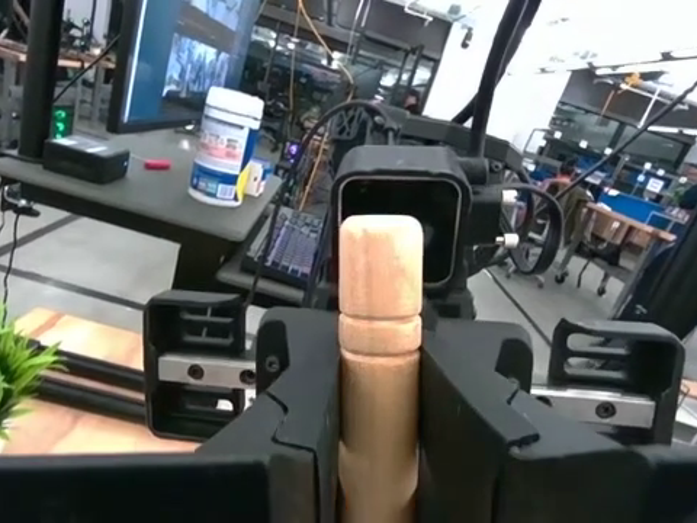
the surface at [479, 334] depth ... 0.144 metres
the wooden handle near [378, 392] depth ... 0.089 metres
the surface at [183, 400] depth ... 0.179 metres
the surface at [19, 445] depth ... 0.453 metres
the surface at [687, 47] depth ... 4.386 metres
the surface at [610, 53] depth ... 4.705 metres
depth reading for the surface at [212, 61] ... 1.003 metres
